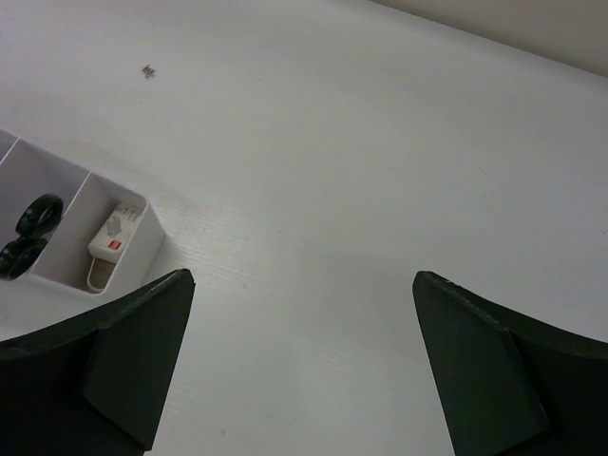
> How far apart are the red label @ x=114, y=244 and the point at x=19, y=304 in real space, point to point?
~0.119 m
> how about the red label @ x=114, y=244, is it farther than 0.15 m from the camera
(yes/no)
Yes
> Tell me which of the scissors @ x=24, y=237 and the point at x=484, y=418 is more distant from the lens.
The scissors @ x=24, y=237
